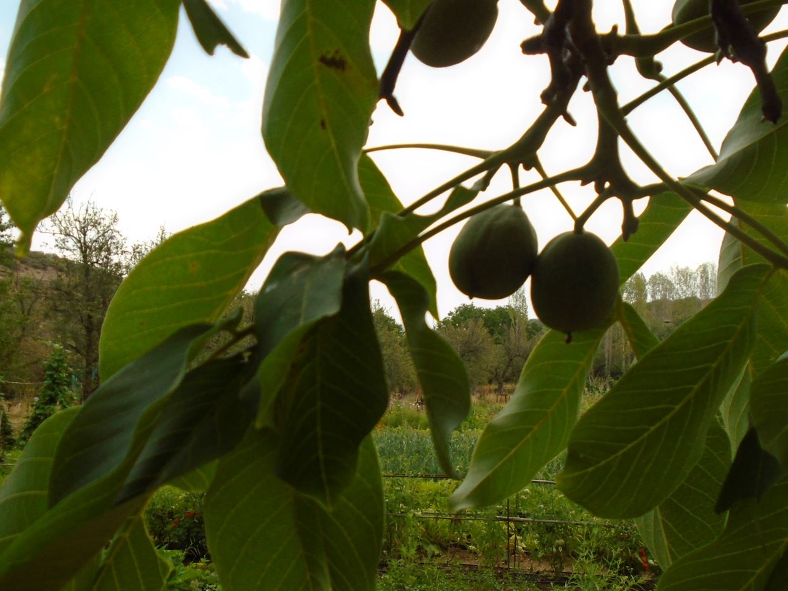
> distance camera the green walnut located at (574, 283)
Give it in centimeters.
Approx. 43.9 centimeters.
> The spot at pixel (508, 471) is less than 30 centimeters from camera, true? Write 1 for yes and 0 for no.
0
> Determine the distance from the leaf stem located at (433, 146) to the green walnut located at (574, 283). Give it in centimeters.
Approx. 10.6 centimeters.
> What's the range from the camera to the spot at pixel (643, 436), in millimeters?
Approx. 423 millimeters.
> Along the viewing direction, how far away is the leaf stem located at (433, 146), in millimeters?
Approx. 488 millimeters.
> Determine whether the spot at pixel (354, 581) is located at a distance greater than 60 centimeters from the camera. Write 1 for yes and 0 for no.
0
